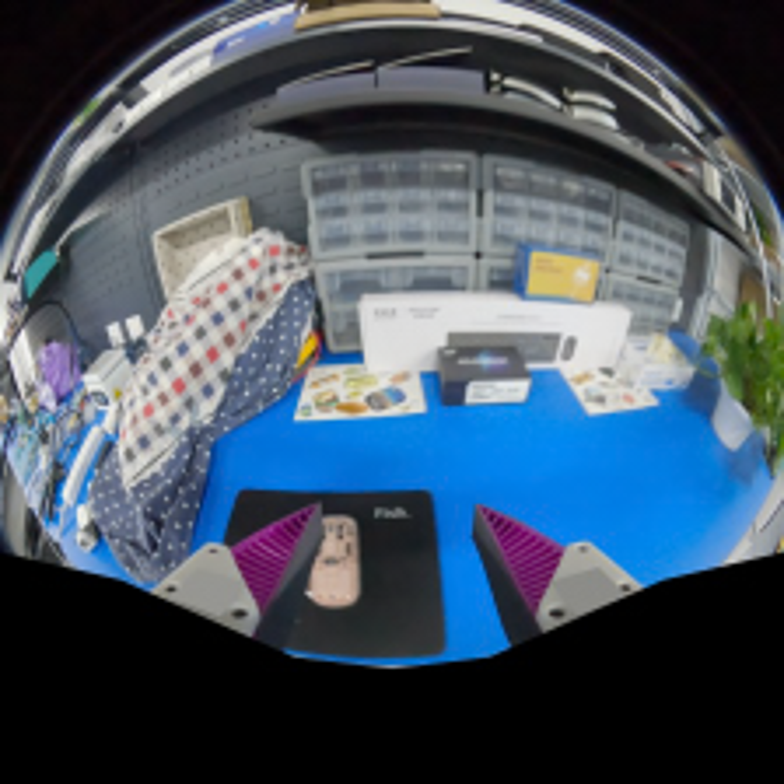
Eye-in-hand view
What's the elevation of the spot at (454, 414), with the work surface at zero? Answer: 0.0 cm.
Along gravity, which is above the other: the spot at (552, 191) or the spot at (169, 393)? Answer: The spot at (552, 191).
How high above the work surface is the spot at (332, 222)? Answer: 27.4 cm.
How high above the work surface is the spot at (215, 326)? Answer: 16.8 cm.
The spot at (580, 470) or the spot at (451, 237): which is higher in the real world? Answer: The spot at (451, 237).
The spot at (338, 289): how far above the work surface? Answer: 14.8 cm.
